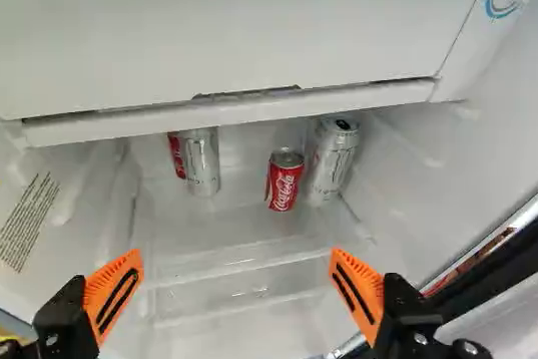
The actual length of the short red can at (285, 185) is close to 4 in.
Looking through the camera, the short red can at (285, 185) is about 15 in away.
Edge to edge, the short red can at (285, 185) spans 2 in.
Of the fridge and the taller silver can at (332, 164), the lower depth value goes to the fridge.
